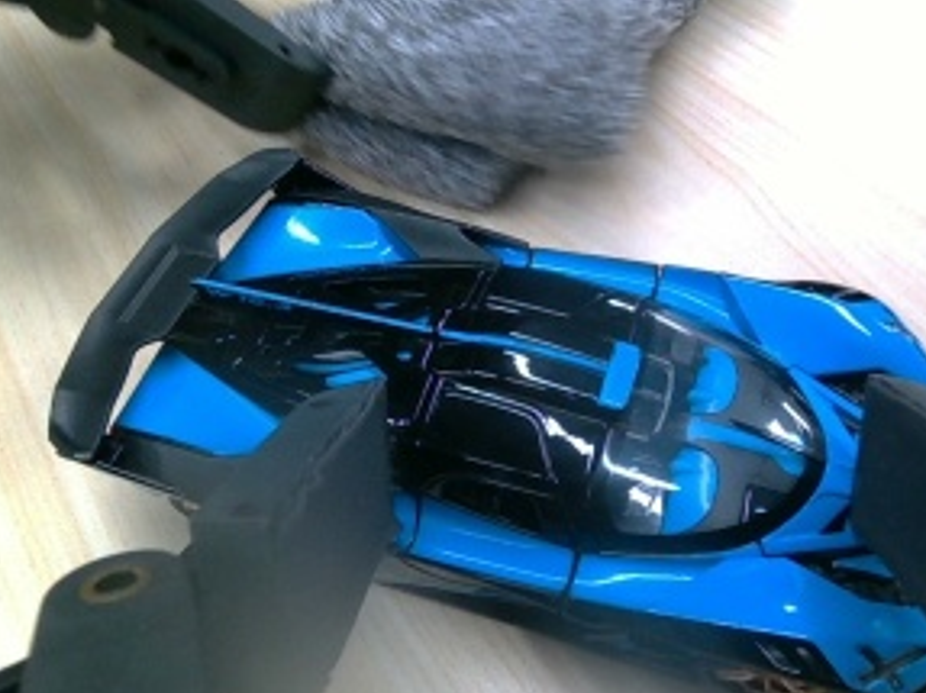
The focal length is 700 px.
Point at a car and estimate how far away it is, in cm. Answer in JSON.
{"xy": [624, 394], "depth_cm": 10.1}
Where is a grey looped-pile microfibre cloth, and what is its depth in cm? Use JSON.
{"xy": [488, 85], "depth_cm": 14.9}
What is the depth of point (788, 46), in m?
0.199
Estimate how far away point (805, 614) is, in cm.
9.3
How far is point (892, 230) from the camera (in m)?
0.160
